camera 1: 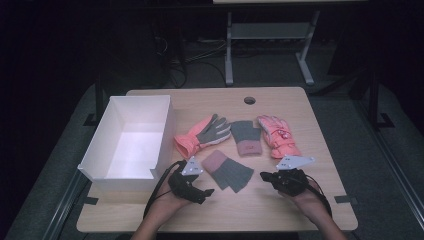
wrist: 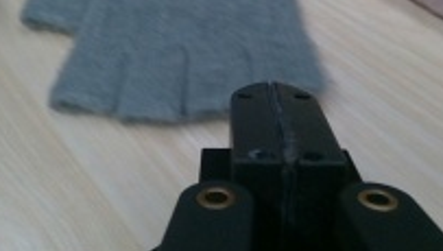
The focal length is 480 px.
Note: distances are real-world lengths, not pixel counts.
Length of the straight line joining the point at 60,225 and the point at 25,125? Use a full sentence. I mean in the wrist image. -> Measured point to point, the point at 60,225 and the point at 25,125 are 0.041 meters apart.
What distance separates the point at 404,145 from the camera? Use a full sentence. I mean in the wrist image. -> The depth of the point at 404,145 is 0.157 meters.
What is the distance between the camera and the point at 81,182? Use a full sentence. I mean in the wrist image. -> The picture puts the point at 81,182 at a depth of 0.157 meters.
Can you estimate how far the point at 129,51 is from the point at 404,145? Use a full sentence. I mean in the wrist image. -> distance from the point at 404,145 to the point at 129,51 is roughly 0.101 meters
